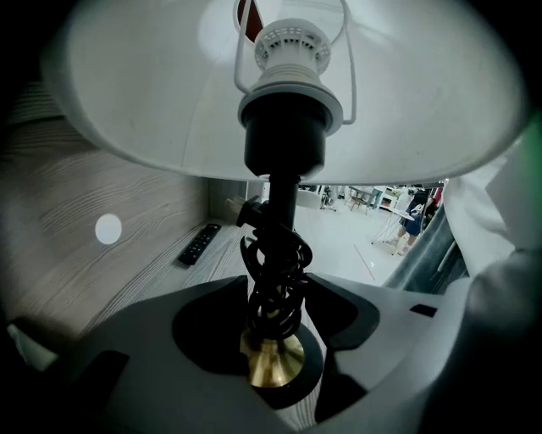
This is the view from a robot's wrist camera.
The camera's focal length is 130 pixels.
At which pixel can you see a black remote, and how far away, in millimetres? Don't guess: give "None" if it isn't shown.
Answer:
(199, 242), 284 millimetres
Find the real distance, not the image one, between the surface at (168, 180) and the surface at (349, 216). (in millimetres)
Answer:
3805
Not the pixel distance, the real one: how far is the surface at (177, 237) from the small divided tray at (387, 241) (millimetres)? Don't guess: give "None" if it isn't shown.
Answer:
None
